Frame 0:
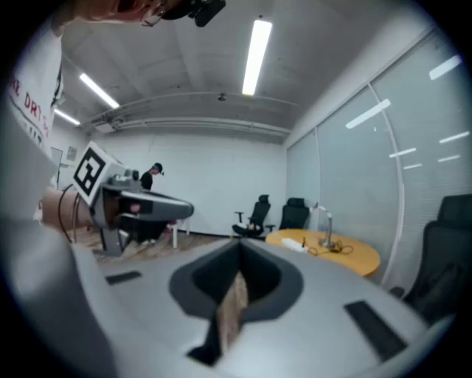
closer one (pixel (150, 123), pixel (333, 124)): pixel (333, 124)
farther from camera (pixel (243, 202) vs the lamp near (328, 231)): pixel (243, 202)
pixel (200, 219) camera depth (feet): 8
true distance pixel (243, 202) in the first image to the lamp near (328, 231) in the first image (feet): 7
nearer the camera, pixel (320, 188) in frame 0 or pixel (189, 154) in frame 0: pixel (320, 188) in frame 0
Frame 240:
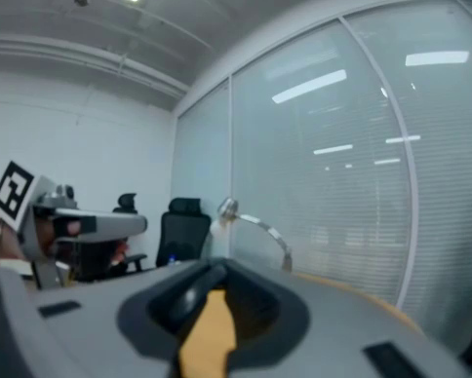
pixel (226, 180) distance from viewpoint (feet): 4
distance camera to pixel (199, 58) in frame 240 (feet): 6
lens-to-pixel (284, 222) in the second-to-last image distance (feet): 6
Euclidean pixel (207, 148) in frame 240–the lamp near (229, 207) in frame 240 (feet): 4
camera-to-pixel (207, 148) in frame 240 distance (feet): 5
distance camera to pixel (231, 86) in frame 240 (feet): 4
